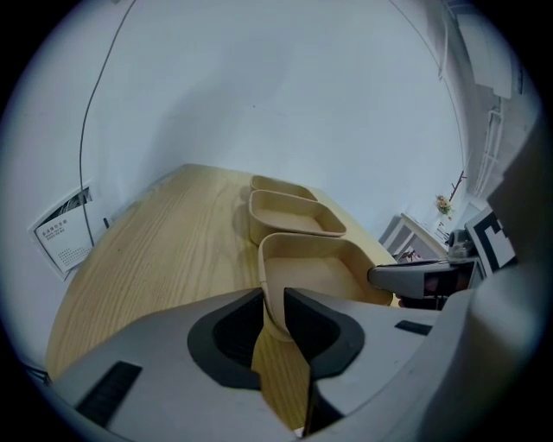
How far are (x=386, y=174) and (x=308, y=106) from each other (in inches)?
24.92

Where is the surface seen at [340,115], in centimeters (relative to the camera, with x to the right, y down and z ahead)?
(26.3, -43.5, 41.7)

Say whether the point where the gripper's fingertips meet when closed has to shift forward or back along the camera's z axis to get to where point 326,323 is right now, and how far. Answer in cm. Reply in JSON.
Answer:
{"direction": "back", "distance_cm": 5.4}

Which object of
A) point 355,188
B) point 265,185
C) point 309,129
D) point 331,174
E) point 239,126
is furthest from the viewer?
point 355,188

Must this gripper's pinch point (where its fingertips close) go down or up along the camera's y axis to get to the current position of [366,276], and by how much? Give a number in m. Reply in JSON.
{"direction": "down", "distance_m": 0.029}

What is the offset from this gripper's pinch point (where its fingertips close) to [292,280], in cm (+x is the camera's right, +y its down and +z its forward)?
(1.3, 2.0, 4.3)

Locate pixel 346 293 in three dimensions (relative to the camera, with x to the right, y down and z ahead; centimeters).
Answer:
(9.8, 10.2, 15.6)

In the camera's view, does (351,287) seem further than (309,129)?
No

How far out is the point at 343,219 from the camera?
1.262 ft

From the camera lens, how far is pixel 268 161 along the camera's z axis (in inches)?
19.09

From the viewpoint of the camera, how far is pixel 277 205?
0.832ft

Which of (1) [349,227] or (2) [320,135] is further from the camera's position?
(2) [320,135]

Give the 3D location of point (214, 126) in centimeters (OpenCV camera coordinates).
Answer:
(-21.0, -32.6, 36.7)

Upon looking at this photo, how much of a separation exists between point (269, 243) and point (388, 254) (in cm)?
35.4

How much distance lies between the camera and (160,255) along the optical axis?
0.131 m

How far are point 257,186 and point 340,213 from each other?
292 millimetres

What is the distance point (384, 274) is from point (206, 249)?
0.821 feet

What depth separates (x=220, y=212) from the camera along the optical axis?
0.785 feet

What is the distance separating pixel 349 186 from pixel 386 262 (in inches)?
19.21

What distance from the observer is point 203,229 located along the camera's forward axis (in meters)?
0.192

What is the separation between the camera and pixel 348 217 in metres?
0.420

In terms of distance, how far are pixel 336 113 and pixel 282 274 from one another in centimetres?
61.3

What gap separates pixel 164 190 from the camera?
0.240m

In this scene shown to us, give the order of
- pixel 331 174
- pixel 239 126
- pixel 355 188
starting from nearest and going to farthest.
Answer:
pixel 239 126 < pixel 331 174 < pixel 355 188

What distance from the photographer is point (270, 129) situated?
1.367 ft

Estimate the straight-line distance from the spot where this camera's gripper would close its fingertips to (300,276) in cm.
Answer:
5.7

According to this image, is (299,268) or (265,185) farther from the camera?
(265,185)
